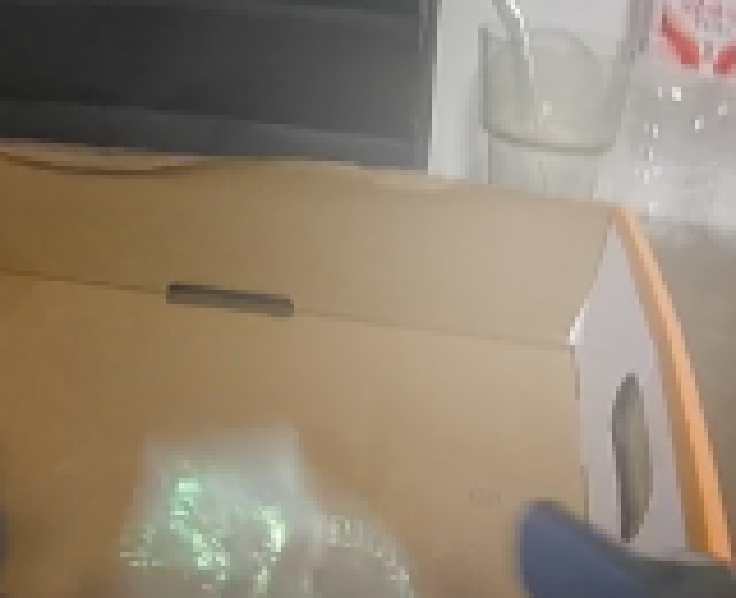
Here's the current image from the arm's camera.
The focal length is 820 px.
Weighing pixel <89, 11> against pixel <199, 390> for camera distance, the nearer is pixel <199, 390>.
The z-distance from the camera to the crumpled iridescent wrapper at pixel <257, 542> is 9.9 in.
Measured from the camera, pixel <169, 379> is 12.5 in away.
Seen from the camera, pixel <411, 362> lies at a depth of 13.4 in.
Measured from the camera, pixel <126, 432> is 11.4 in away.
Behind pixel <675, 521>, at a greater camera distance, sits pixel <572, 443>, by 4.4 in.
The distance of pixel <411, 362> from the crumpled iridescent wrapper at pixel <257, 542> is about 4.5 in.
